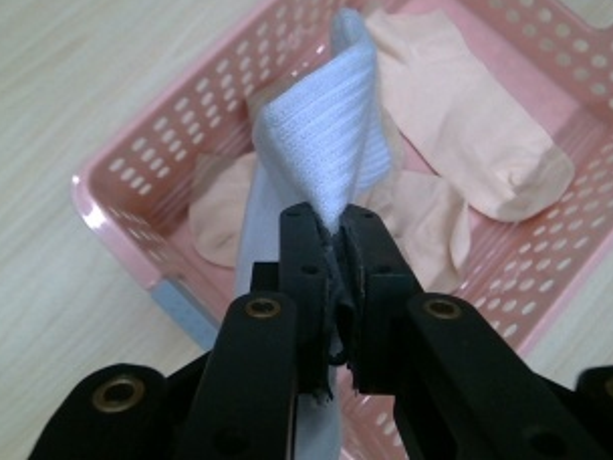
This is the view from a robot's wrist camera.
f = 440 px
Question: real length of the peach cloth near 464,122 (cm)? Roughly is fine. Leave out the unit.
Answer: 17

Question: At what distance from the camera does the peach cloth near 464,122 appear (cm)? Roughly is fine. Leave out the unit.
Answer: 30

